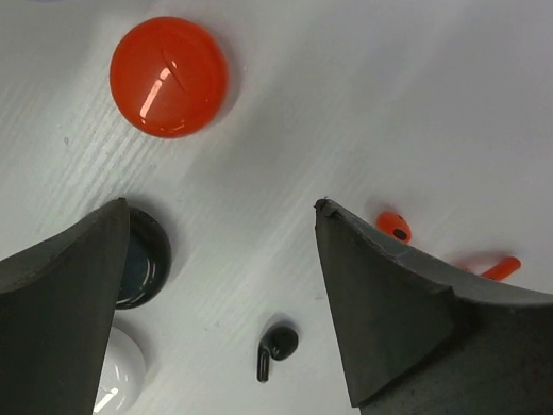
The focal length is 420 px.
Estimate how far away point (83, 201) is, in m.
0.201
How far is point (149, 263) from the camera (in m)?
0.182
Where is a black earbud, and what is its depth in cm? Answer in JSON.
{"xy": [280, 341], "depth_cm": 19.5}
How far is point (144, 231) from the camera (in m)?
0.183
